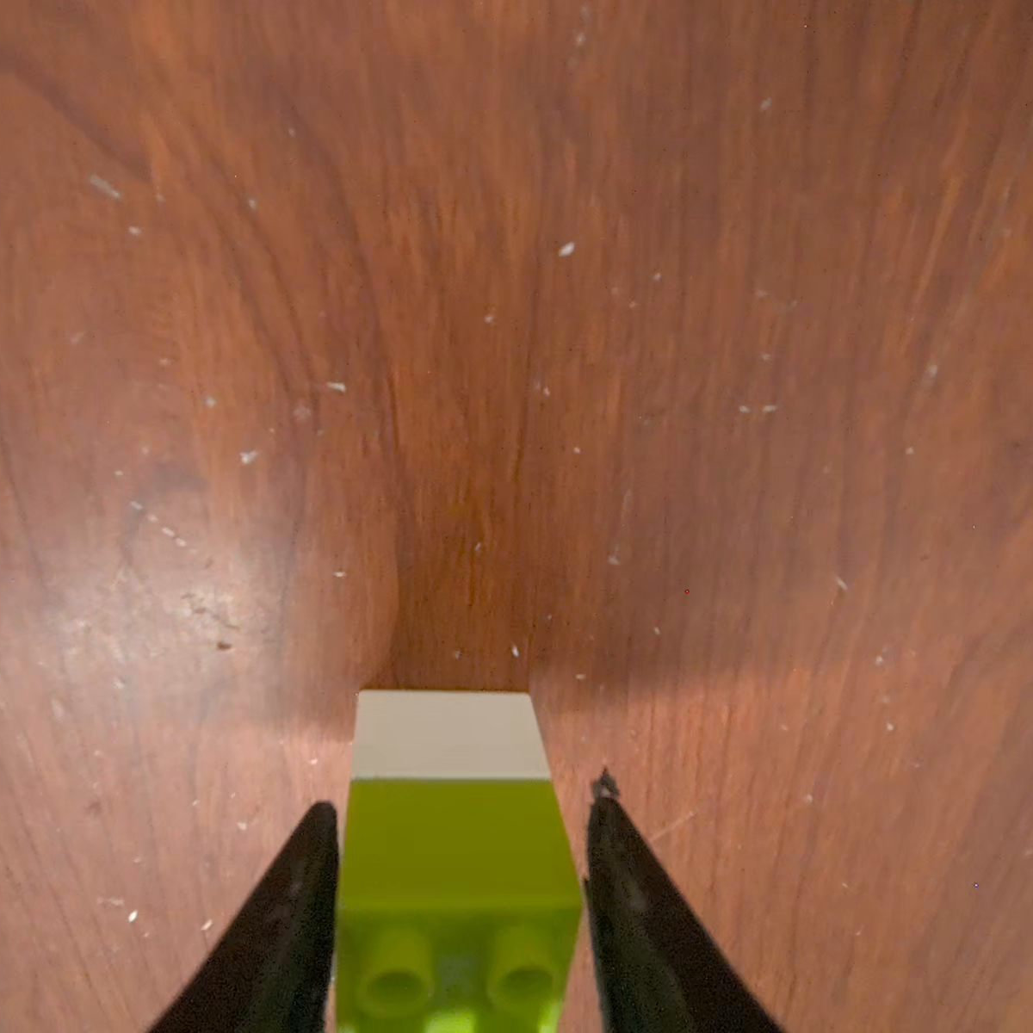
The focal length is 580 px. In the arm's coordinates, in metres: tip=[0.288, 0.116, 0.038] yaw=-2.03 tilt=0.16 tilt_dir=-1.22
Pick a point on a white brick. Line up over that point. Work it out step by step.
White brick: at (448, 732)
Spot straight below the gripper: (484, 842)
Offset right in the image ≈ -0.005 m
Offset up in the image ≈ 0.011 m
Image right, in the arm's axes = (cos(yaw), sin(yaw)) = (cos(-2.03), sin(-2.03)) = (-0.443, -0.896)
Image up, in the arm's axes = (-sin(yaw), cos(yaw)) = (0.896, -0.443)
Move = offset right * image right + offset up * image up = -0.005 * (-0.443, -0.896) + 0.011 * (0.896, -0.443) = (0.012, 0.000) m
Target = tip + move = (0.288, 0.116) + (0.012, 0.000) = (0.300, 0.116) m
Length of the move = sqrt(0.012^2 + 0.000^2) = 0.012 m
Lined up already (within 0.02 m)? 0.012 < 0.02, so yes
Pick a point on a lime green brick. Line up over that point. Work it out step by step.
Lime green brick: at (456, 840)
Spot straight below the gripper: (484, 842)
Offset right in the image ≈ -0.005 m
Offset up in the image ≈ 0.013 m
Image right, in the arm's axes = (cos(yaw), sin(yaw)) = (cos(-2.03), sin(-2.03)) = (-0.443, -0.896)
Image up, in the arm's axes = (-sin(yaw), cos(yaw)) = (0.896, -0.443)
Move = offset right * image right + offset up * image up = -0.005 * (-0.443, -0.896) + 0.013 * (0.896, -0.443) = (0.014, -0.001) m
Target = tip + move = (0.288, 0.116) + (0.014, -0.001) = (0.302, 0.115) m
Length of the move = sqrt(0.014^2 + (-0.001)^2) = 0.014 m
Lined up already (within 0.02 m)? 0.014 < 0.02, so yes
